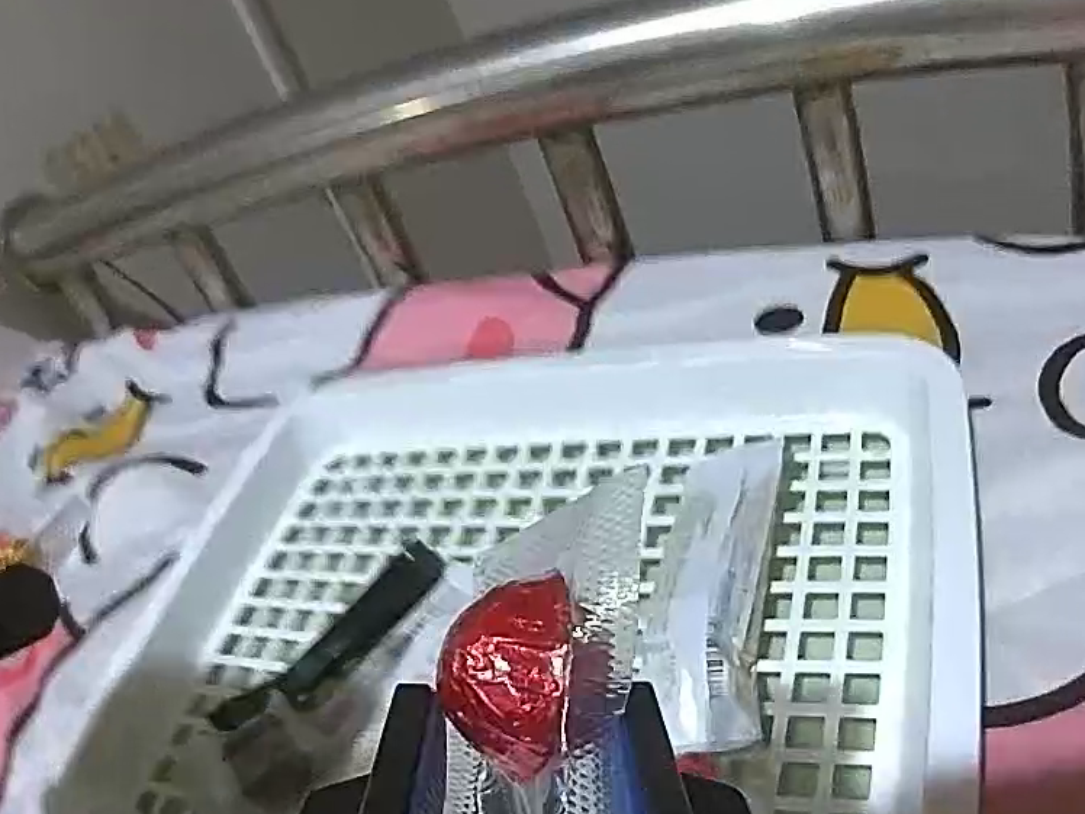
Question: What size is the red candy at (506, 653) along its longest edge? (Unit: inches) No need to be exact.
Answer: around 1 inch

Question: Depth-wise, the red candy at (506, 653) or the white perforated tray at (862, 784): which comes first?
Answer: The red candy.

